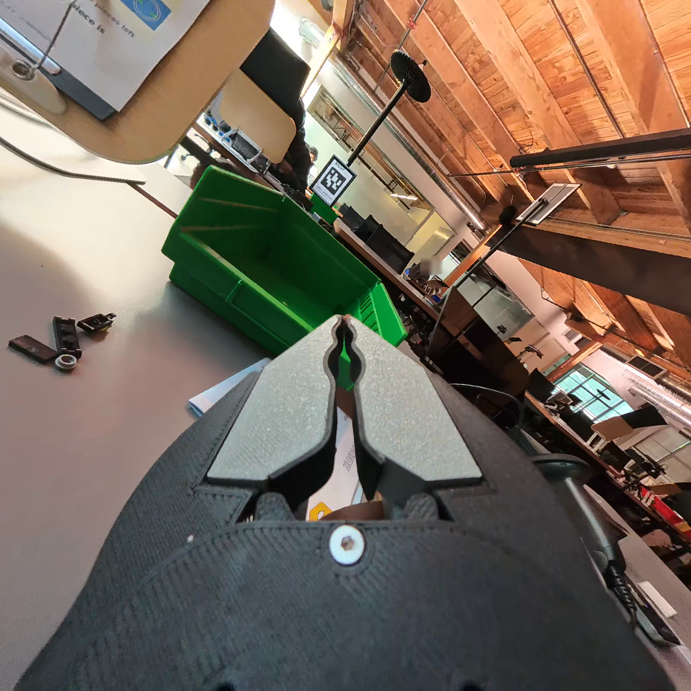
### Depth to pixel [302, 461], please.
around 6.8 cm

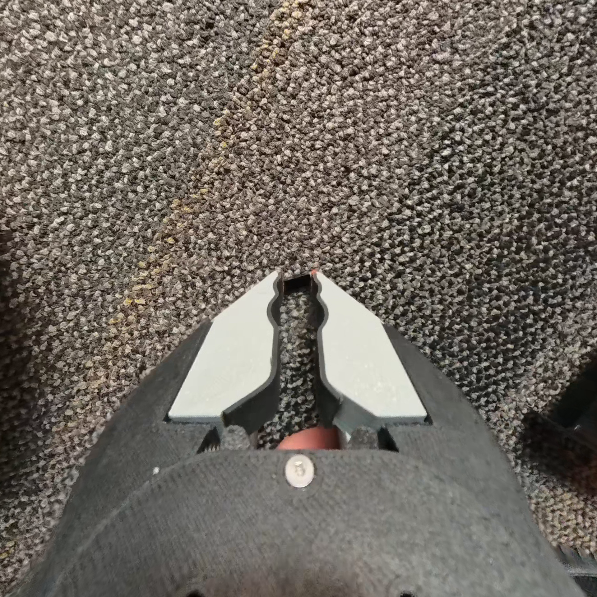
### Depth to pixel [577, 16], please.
around 13.5 cm

